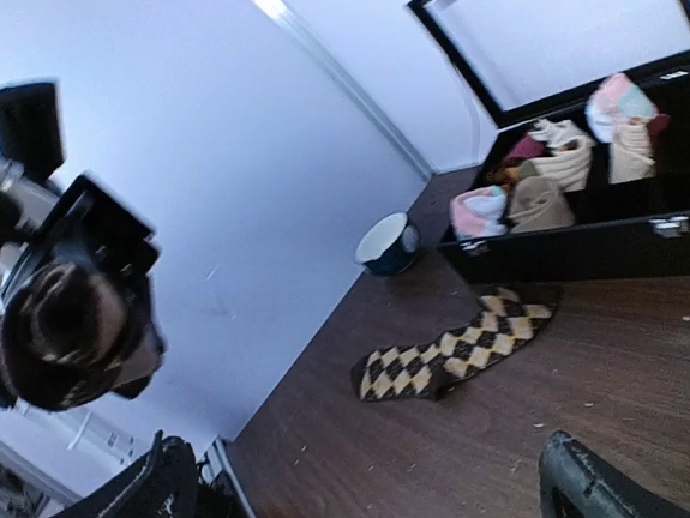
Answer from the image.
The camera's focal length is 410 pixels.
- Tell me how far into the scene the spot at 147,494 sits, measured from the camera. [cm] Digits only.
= 7.2
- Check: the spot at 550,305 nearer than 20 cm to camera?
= nope
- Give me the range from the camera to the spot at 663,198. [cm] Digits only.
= 30.8
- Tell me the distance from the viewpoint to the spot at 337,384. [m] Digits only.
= 0.582
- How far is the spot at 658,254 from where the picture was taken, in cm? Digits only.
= 28.4
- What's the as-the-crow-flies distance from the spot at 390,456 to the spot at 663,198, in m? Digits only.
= 0.390
